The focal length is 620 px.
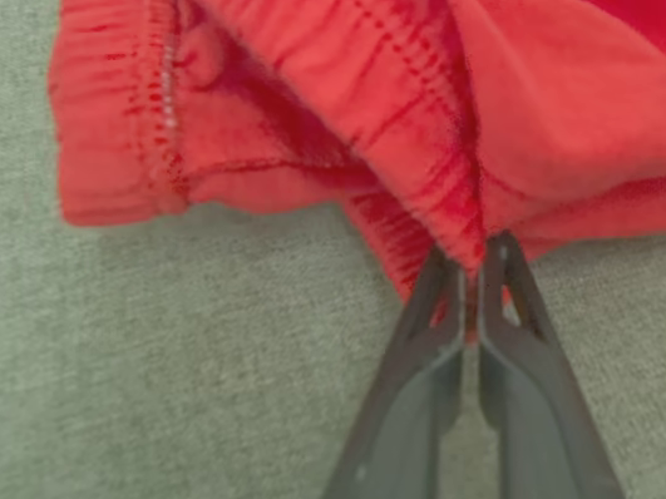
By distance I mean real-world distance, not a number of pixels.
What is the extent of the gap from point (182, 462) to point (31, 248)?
0.161 feet

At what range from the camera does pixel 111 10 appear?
10.3 centimetres

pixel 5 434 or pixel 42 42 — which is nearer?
pixel 5 434

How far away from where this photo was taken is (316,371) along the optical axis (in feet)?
0.36

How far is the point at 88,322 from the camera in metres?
0.12

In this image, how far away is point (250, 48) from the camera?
9.0cm

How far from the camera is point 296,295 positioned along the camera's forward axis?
0.379ft

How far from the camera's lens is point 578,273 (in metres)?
0.11

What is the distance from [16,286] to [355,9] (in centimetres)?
7.8

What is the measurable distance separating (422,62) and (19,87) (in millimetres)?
97

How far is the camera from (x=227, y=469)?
0.10 metres

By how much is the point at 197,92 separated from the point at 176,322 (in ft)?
0.13

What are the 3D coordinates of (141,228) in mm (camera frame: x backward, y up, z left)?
(-124, 4, 35)

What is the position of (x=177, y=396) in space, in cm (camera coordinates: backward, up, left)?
(-11.0, -2.4, 2.4)

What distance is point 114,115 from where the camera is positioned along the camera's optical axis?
0.10 meters

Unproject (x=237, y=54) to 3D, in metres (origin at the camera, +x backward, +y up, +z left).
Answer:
(-0.102, 0.032, 0.015)

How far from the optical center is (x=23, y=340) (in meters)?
0.12

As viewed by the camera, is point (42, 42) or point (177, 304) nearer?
point (177, 304)
